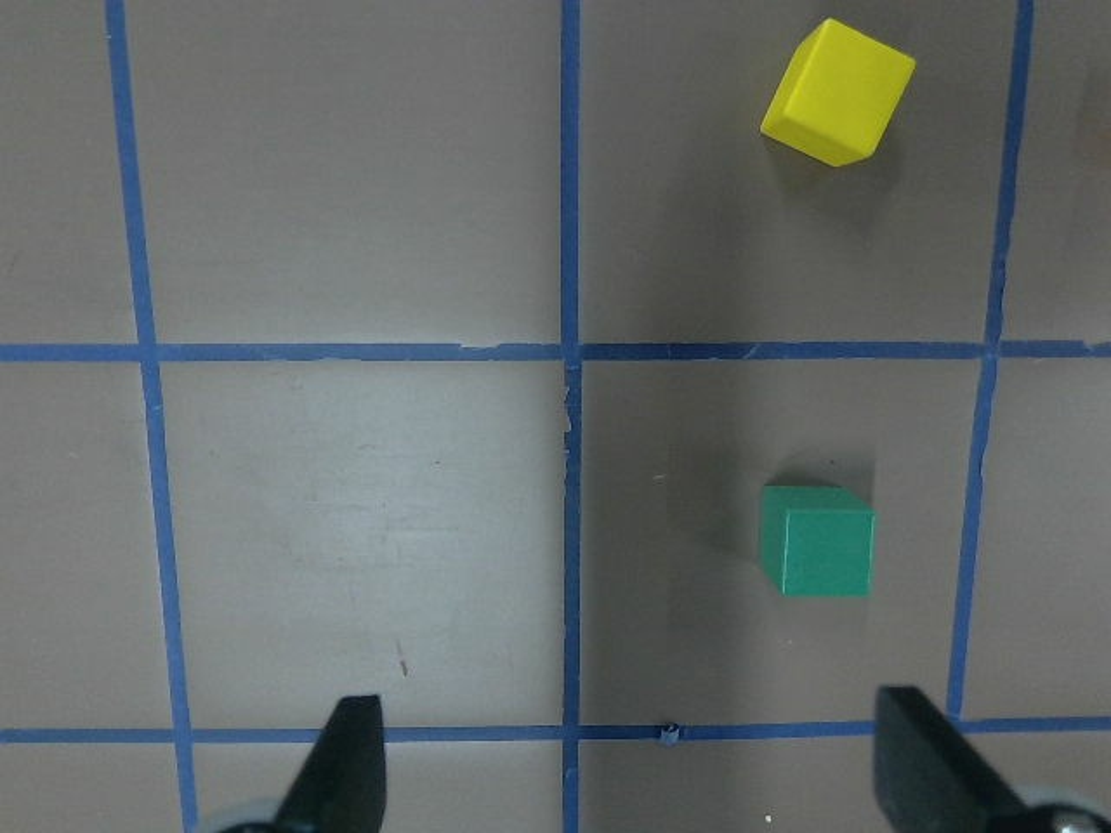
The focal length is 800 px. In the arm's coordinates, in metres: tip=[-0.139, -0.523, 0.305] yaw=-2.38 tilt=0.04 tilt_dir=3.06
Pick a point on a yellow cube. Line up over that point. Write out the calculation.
Yellow cube: pixel (846, 78)
Where the gripper would land: (572, 444)
Gap right in the image ≈ 0.133 m
Gap up in the image ≈ 0.184 m
Image right, in the arm's axes = (cos(yaw), sin(yaw)) = (cos(-2.38), sin(-2.38)) = (-0.724, -0.690)
Image up, in the arm's axes = (-sin(yaw), cos(yaw)) = (0.690, -0.724)
Move = gap right · image right + gap up · image up = 0.133 · (-0.724, -0.690) + 0.184 · (0.690, -0.724) = (0.031, -0.225) m
Goal = tip + move = (-0.139, -0.523) + (0.031, -0.225) = (-0.108, -0.748) m
Distance to move = √(0.031² + (-0.225)²) = 0.227 m
Already lined up (within 0.02 m)? 0.227 ≥ 0.02, so no
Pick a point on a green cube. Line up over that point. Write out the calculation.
Green cube: pixel (816, 528)
Where the gripper would land: (572, 444)
Gap right in the image ≈ 0.128 m
Gap up in the image ≈ -0.040 m
Image right, in the arm's axes = (cos(yaw), sin(yaw)) = (cos(-2.38), sin(-2.38)) = (-0.724, -0.690)
Image up, in the arm's axes = (-sin(yaw), cos(yaw)) = (0.690, -0.724)
Move = gap right · image right + gap up · image up = 0.128 · (-0.724, -0.690) + (-0.040) · (0.690, -0.724) = (-0.120, -0.059) m
Goal = tip + move = (-0.139, -0.523) + (-0.120, -0.059) = (-0.259, -0.582) m
Distance to move = √((-0.120)² + (-0.059)²) = 0.134 m
Already lined up (within 0.02 m)? 0.134 ≥ 0.02, so no
